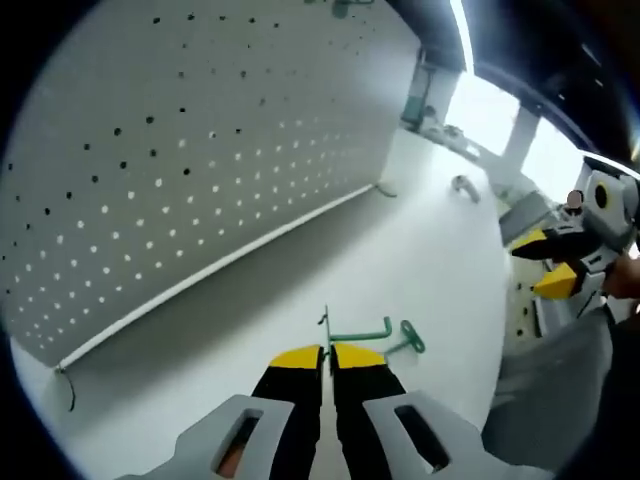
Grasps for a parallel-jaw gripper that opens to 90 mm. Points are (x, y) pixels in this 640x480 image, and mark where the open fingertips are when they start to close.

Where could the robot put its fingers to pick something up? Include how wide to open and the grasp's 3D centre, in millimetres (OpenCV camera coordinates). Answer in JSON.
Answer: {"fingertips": [[395, 347], [423, 330]], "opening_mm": 46, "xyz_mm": [97, 104, 204]}

